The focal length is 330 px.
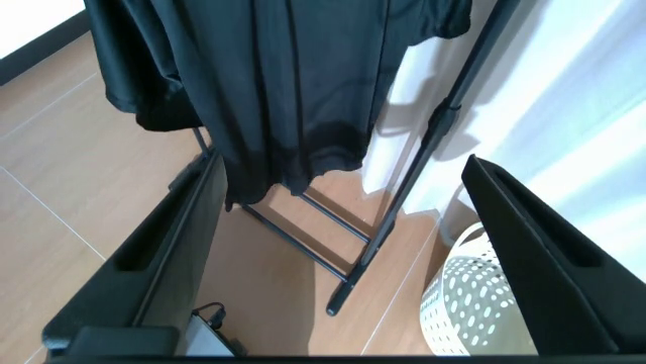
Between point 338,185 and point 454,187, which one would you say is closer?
point 454,187

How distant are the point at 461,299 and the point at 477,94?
727 mm

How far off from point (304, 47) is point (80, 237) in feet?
3.67

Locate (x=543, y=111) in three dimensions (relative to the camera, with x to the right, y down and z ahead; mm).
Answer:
(458, -142, 655)

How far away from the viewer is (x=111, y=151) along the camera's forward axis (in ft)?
4.34

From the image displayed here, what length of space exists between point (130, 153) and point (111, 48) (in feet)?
3.26

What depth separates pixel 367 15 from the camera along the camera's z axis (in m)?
0.49

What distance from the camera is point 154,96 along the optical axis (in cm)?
56.3

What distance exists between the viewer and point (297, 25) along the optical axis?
0.49 metres

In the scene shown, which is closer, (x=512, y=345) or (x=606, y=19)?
(x=606, y=19)

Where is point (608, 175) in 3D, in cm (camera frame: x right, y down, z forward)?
(58.6, -1.2, 64.8)

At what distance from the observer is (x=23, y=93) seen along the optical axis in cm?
143.9

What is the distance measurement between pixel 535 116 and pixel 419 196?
0.47m

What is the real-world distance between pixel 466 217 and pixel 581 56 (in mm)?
604

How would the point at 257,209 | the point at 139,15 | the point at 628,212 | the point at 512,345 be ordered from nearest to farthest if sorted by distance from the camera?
the point at 139,15, the point at 628,212, the point at 512,345, the point at 257,209

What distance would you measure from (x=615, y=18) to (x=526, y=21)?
12.2 centimetres

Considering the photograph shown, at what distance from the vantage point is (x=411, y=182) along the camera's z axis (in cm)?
54.1

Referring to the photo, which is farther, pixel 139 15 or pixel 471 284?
pixel 471 284

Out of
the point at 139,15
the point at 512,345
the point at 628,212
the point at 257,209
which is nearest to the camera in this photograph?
the point at 139,15

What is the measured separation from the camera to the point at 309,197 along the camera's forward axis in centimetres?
127.4

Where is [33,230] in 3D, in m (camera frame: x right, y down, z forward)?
(-1.022, 0.174, 1.150)

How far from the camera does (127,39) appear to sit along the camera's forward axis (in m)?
0.47

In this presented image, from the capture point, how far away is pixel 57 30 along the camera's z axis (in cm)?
154.5
